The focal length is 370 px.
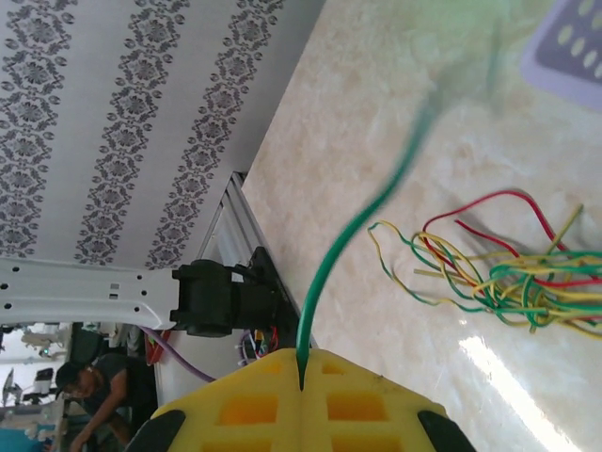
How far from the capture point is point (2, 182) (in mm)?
581

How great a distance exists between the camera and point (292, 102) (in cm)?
58.1

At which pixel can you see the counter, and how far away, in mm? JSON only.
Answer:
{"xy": [395, 152], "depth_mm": 380}

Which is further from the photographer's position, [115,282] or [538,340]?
[115,282]

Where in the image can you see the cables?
[514, 283]

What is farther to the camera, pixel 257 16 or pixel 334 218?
pixel 257 16

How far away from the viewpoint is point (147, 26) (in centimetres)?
54.0

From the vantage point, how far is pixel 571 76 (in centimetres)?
17.7

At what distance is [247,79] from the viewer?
63.7cm

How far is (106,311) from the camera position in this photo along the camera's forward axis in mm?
377

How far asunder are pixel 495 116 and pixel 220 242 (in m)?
0.550

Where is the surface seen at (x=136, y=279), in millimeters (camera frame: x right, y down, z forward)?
(-179, 54, 402)

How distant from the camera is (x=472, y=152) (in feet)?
1.006

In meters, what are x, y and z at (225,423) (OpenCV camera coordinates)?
(-0.014, 0.035, 0.066)

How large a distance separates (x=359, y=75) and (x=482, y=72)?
170 millimetres

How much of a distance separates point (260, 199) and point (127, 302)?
28.7 centimetres

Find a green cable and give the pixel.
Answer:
(320, 279)

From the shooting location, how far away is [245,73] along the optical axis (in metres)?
0.630

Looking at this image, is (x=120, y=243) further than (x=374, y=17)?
Yes

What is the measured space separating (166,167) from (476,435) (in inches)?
24.31
